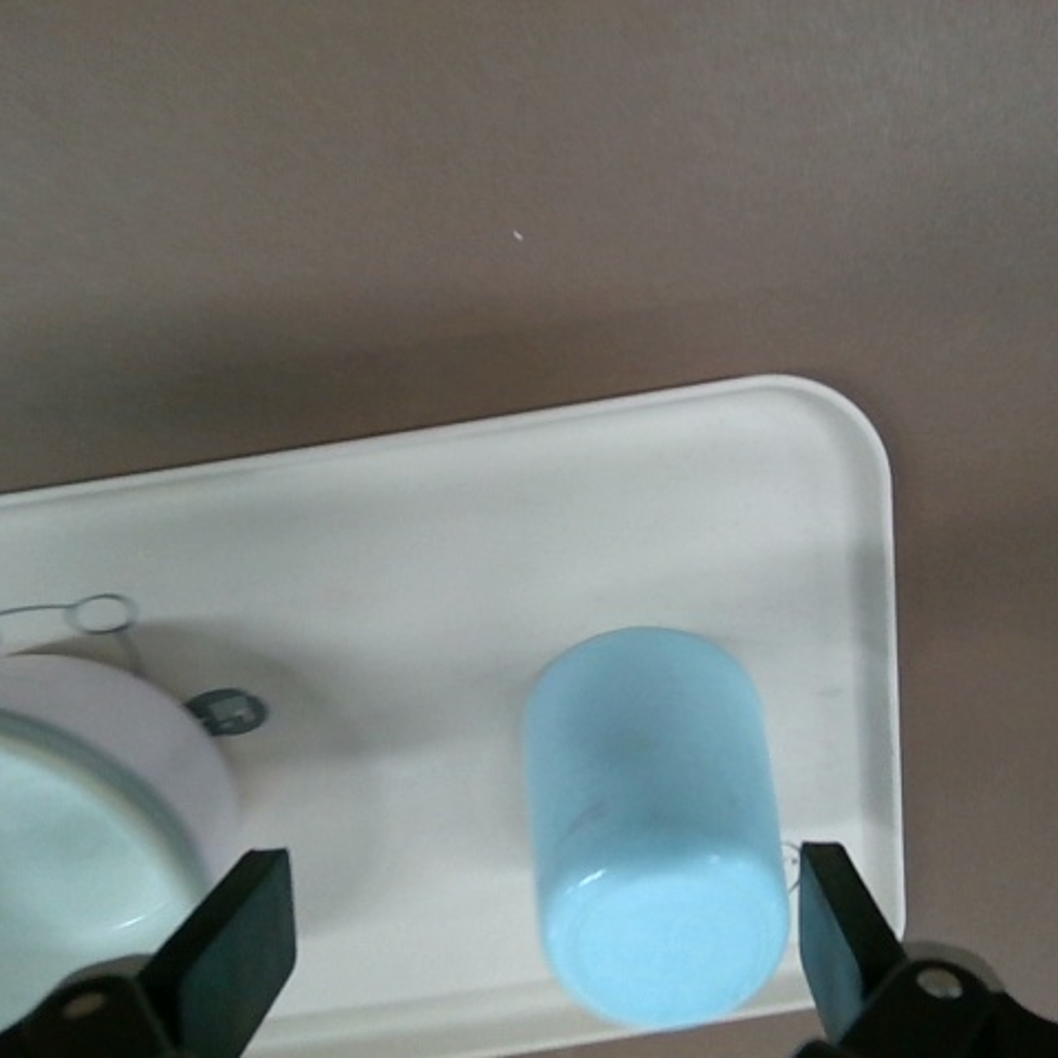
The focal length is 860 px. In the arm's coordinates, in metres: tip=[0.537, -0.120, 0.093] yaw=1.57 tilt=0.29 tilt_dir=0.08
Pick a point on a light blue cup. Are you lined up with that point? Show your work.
Light blue cup: pixel (653, 814)
Spot straight below the gripper: (560, 634)
Gap right in the picture ≈ 0.022 m
Gap up in the picture ≈ -0.008 m
Picture right, in the arm's axes = (cos(yaw), sin(yaw)) = (cos(1.57), sin(1.57)) = (0.001, 1.000)
Picture up, in the arm's axes = (-sin(yaw), cos(yaw)) = (-1.000, 0.001)
Move = gap right × picture right + gap up × picture up = 0.022 × (0.001, 1.000) + (-0.008) × (-1.000, 0.001) = (0.008, 0.022) m
New position = tip + move = (0.537, -0.120) + (0.008, 0.022) = (0.545, -0.098) m
Distance to move = √(0.008² + 0.022²) = 0.023 m
Lined up (within 0.02 m)? 0.023 ≥ 0.02, so no
